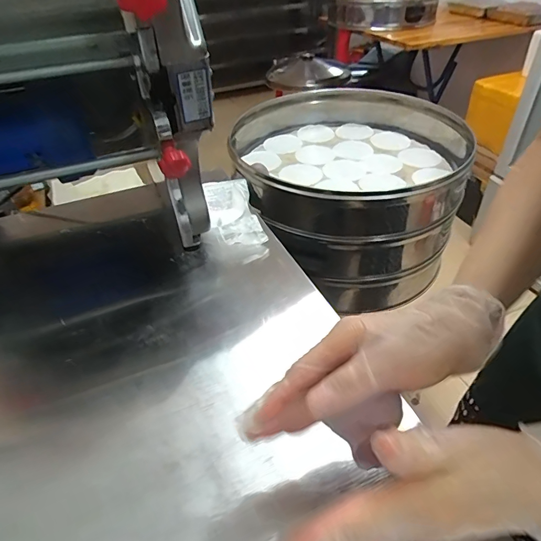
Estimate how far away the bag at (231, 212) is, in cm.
60.6
